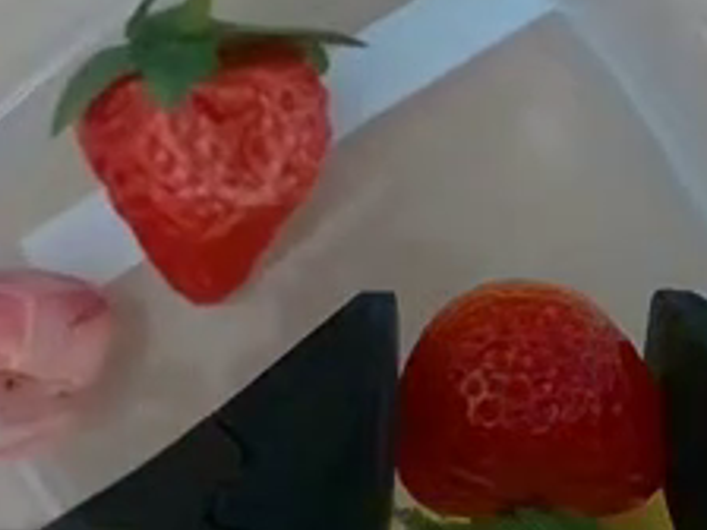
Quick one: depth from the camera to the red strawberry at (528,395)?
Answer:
Looks like 9.3cm.
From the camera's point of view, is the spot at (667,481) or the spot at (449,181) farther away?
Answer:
Probably the spot at (449,181).
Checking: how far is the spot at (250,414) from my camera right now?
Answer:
Its depth is about 7.6cm.
